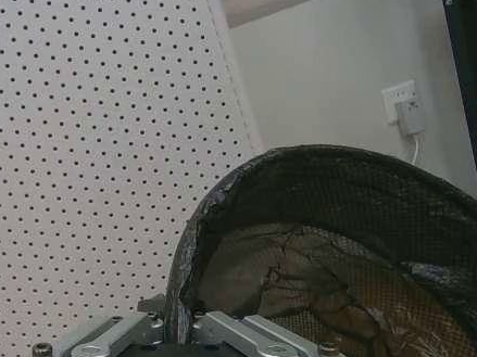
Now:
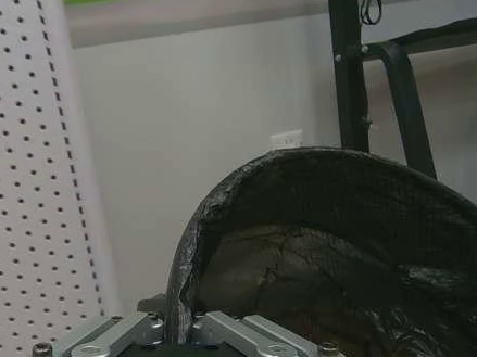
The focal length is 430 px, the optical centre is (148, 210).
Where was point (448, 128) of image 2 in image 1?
out of view
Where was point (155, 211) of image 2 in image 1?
hidden
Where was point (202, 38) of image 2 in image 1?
[304, 10]
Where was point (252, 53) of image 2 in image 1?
[355, 14]
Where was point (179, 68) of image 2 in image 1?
[286, 43]
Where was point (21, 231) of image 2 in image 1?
hidden
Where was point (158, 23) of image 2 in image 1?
[261, 4]
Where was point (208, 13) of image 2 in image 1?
out of view
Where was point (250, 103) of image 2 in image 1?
[358, 63]
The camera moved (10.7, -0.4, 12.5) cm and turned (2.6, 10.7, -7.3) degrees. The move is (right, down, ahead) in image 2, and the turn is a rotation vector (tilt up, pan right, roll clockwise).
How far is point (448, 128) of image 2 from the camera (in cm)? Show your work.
Match in image 1: out of view, so can't triangulate
Estimated depth ≈ 109.9 cm
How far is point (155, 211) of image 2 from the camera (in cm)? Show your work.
Match in image 1: hidden, so can't triangulate
Estimated depth ≈ 96.8 cm
